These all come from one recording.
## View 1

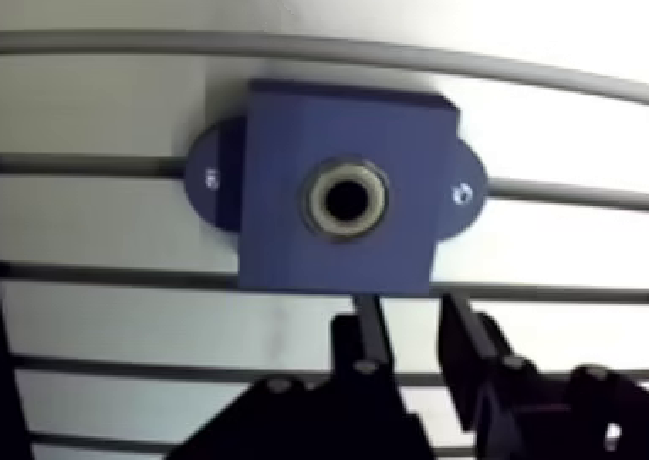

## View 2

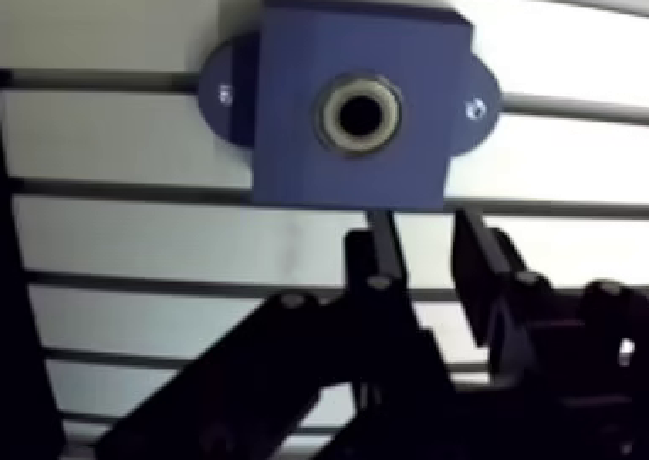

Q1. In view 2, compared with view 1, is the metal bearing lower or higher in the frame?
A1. higher

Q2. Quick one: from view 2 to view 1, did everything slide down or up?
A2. down

